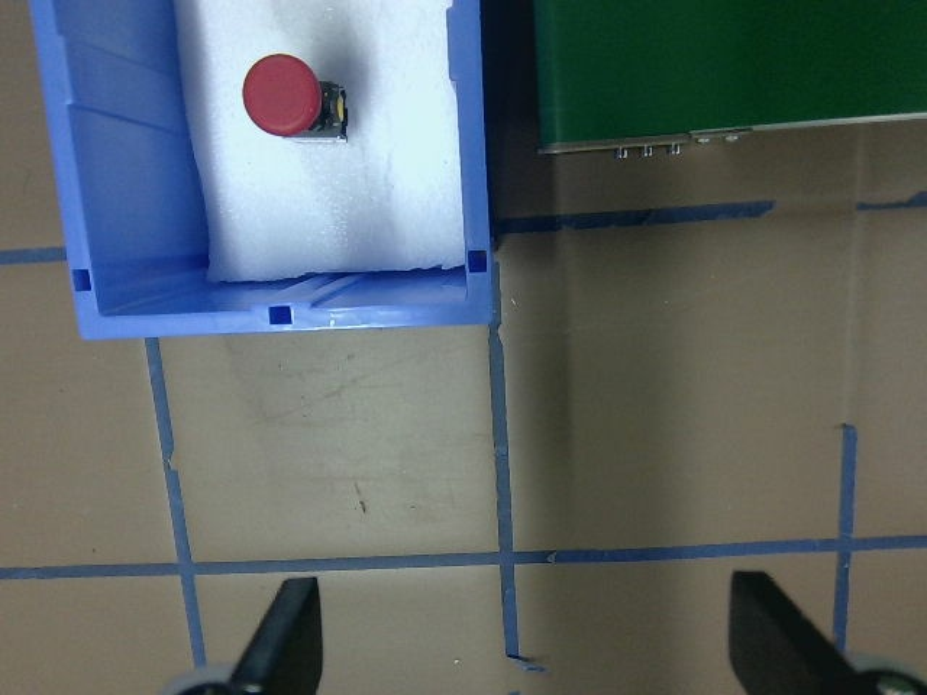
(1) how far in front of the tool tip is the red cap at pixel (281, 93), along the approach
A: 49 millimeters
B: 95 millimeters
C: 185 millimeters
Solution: C
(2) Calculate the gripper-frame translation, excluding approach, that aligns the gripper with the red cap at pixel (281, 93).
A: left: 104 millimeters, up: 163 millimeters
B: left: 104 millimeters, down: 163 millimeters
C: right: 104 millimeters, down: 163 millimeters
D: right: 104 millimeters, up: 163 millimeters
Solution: A
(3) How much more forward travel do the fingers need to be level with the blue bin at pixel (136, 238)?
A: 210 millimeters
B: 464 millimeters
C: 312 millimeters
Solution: A
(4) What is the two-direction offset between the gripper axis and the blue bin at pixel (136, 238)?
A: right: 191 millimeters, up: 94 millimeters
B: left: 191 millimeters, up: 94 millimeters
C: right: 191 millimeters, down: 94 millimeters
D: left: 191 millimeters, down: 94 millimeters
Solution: B
